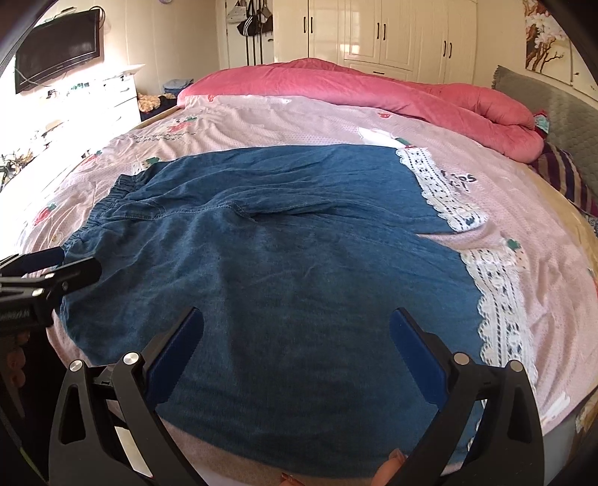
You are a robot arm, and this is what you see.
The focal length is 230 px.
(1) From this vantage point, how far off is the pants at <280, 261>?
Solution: It's about 7.1 inches away.
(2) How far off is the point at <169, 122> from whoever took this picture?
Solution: It's 22.7 inches away.
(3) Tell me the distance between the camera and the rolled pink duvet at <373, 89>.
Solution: The depth is 22.1 inches.
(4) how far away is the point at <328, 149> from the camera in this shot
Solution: Looks like 13.0 inches.
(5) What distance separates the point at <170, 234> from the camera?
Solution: The point at <170, 234> sits about 7.8 inches away.
